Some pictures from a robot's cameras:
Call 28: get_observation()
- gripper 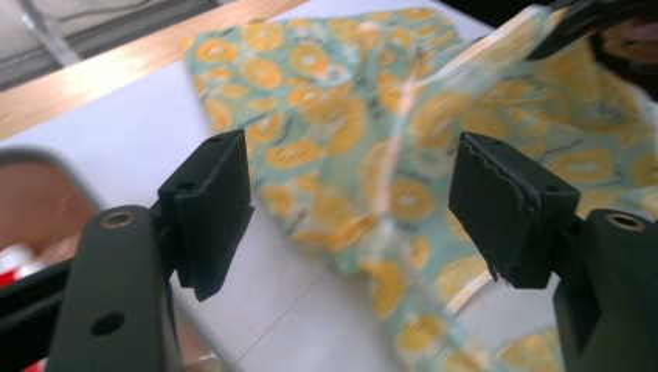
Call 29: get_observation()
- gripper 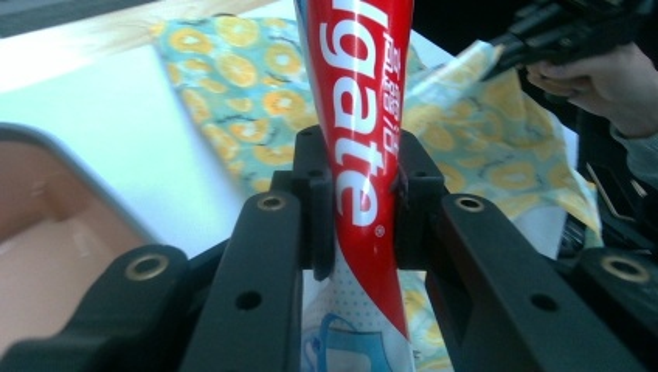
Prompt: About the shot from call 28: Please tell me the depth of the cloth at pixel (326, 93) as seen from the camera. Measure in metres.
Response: 0.367

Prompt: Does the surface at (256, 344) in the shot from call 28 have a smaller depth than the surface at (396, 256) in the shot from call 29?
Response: no

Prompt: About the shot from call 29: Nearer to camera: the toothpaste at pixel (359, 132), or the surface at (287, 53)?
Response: toothpaste at pixel (359, 132)

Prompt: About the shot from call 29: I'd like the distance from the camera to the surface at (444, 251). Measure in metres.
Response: 0.080

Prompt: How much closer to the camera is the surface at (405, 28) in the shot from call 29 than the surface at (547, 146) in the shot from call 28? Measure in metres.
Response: 0.258

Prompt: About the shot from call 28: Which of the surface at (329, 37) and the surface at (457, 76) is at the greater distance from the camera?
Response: surface at (329, 37)

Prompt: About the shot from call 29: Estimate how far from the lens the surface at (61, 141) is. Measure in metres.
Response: 0.281

